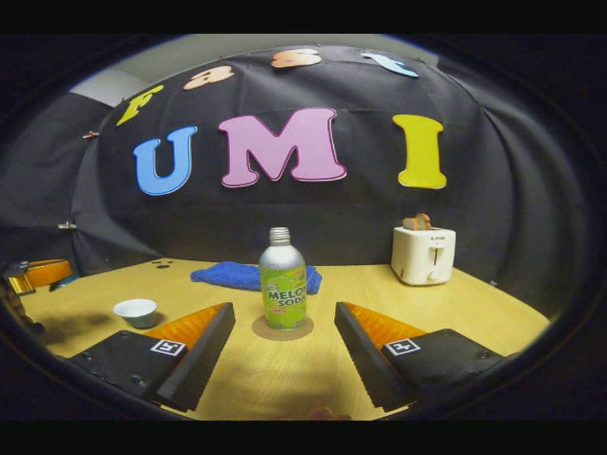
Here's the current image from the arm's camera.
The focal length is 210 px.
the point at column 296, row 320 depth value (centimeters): 28.0
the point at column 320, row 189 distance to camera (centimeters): 57.0
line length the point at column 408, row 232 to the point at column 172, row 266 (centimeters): 79.0
